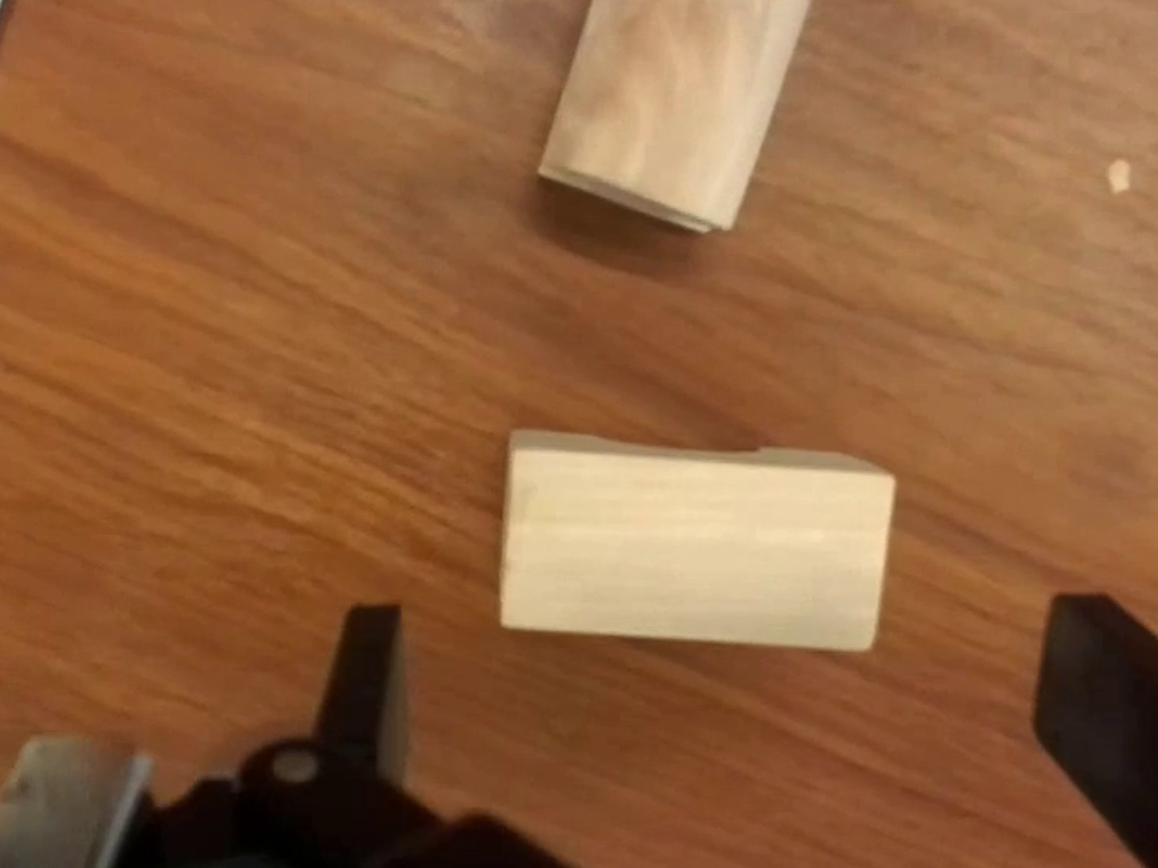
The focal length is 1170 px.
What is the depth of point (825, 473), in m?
0.179
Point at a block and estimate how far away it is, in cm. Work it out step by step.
Position in the image: (683, 546)
Endpoints: (504, 528), (886, 556)
Size in pixels = √((886 − 504)² + (556 − 528)²) = 383 px
Physical size ≈ 5.9 cm
Depth = focal length × physical size / size in pixels = 1170 × 5.9 / 383 = 18.0 cm
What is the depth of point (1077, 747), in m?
0.151
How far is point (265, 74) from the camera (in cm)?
20.1
